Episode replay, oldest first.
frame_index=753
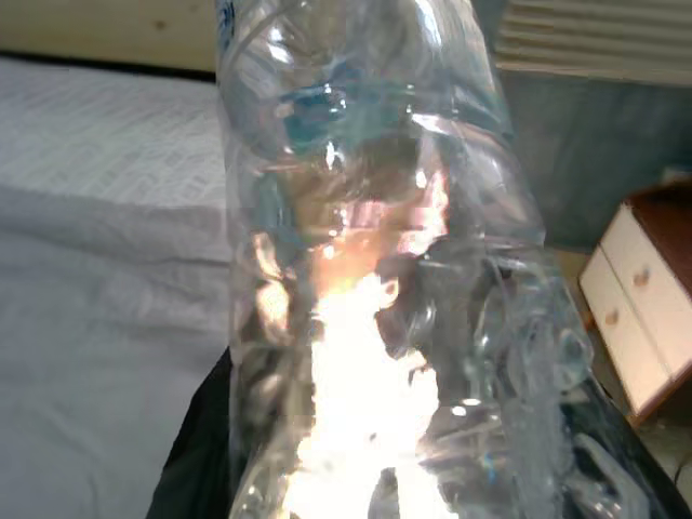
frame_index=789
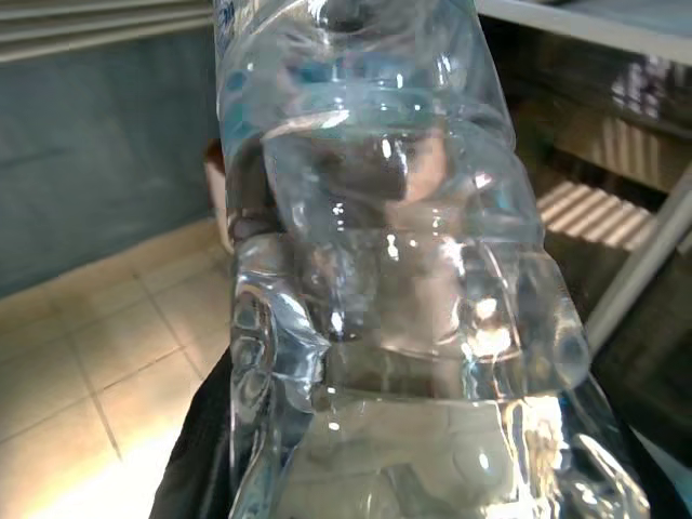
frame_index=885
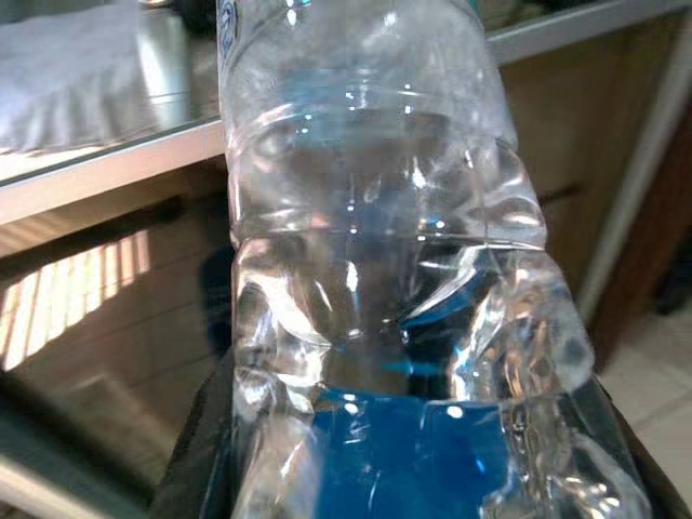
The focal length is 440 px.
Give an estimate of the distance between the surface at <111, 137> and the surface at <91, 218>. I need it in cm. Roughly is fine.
Best guess: 9 centimeters.

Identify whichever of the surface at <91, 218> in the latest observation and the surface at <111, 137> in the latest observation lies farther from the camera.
The surface at <91, 218> in the latest observation is further away.

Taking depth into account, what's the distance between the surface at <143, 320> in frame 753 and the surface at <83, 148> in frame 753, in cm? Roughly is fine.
Just about 45 centimeters.

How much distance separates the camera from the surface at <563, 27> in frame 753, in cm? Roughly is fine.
Somewhere near 86 centimeters.

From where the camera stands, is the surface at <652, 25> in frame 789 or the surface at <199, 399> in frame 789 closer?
The surface at <199, 399> in frame 789 is closer.

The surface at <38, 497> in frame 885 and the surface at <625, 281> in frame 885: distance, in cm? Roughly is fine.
Best guess: 93 centimeters.

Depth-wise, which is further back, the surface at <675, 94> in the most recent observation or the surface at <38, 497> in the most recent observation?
Probably the surface at <675, 94> in the most recent observation.

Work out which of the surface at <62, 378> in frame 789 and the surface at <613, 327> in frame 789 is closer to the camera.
The surface at <613, 327> in frame 789 is nearer.

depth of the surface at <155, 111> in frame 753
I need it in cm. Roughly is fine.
Estimated at 83 centimeters.

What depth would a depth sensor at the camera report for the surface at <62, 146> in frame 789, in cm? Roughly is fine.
Roughly 86 centimeters from the viewpoint.

